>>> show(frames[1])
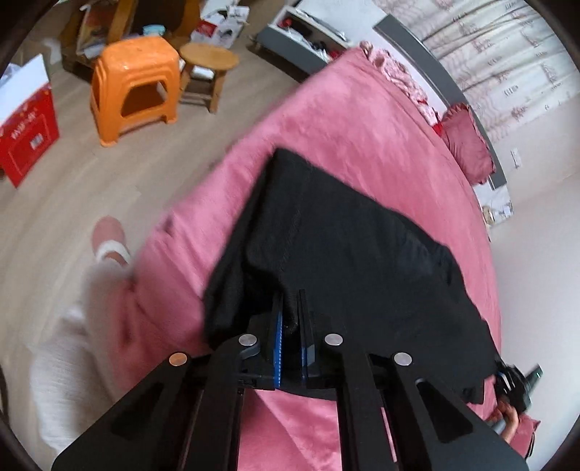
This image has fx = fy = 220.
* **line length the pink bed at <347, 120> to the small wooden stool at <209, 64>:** 0.59 m
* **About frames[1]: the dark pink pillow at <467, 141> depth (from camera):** 1.19 m
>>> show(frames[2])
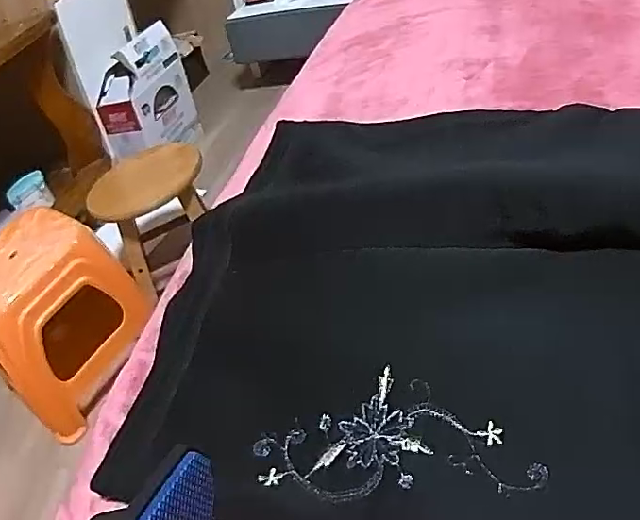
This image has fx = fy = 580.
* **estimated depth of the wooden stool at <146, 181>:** 1.05 m
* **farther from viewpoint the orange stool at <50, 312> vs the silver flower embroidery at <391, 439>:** the orange stool
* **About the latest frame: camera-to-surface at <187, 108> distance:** 1.56 m
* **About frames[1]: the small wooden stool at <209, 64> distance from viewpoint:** 0.55 m
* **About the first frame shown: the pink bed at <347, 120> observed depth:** 0.34 m
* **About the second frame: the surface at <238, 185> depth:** 0.53 m
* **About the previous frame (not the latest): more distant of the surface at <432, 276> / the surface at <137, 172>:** the surface at <137, 172>
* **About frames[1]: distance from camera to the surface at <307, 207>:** 0.18 m
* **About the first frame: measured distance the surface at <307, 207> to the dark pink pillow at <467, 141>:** 1.84 m
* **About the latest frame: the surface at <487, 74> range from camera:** 0.55 m
